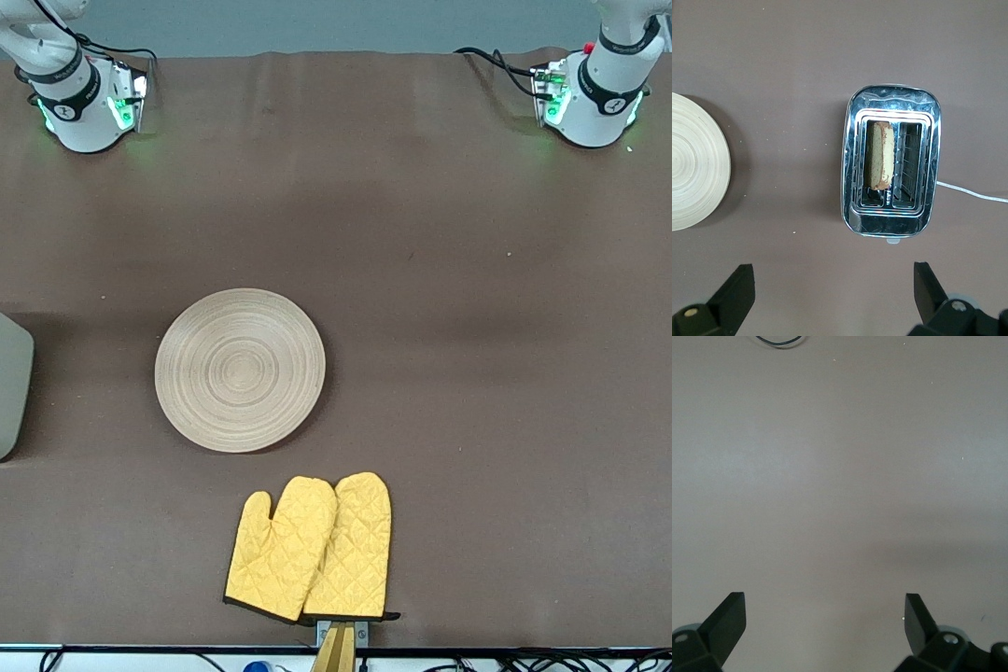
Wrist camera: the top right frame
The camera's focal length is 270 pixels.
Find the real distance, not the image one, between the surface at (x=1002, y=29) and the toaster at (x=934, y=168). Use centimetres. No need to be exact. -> The distance is about 38 centimetres.
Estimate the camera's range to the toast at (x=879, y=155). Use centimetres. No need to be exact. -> Depth: 41 centimetres.
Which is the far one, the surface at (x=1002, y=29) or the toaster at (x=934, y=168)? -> The surface at (x=1002, y=29) is the farther one.
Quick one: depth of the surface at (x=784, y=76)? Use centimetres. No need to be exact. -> It's 59 centimetres away.
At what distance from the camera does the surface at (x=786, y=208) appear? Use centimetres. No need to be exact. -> Depth: 63 centimetres.
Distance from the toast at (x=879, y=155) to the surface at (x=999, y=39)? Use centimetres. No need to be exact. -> Best guess: 41 centimetres.
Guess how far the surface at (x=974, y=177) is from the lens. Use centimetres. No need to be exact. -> 61 centimetres or so.
